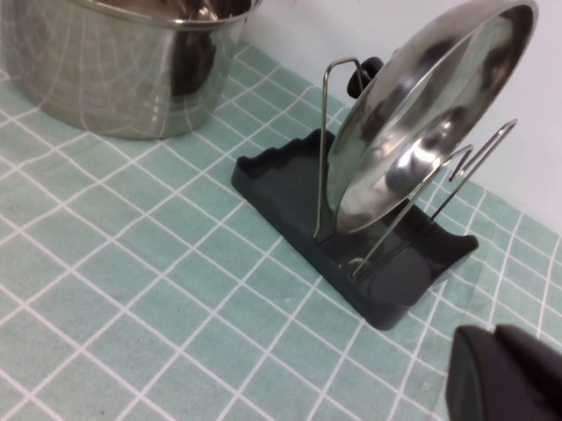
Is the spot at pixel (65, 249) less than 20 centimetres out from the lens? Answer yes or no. No
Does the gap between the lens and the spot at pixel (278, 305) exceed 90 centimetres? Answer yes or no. No
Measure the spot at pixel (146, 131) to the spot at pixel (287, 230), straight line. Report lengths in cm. 15.9 centimetres
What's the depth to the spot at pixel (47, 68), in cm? 43.8 centimetres
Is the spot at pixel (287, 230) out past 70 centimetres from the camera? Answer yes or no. No
